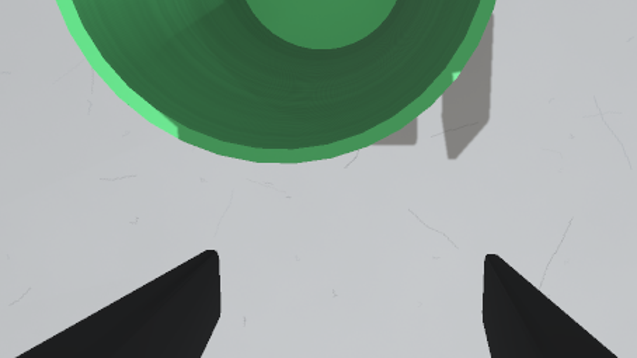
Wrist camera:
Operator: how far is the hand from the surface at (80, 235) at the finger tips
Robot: Something like 5.0 inches.
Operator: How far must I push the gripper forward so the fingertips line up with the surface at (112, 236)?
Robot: The surface at (112, 236): 2.7 inches.
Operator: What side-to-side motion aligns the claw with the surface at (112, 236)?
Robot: Around 3.7 inches left.
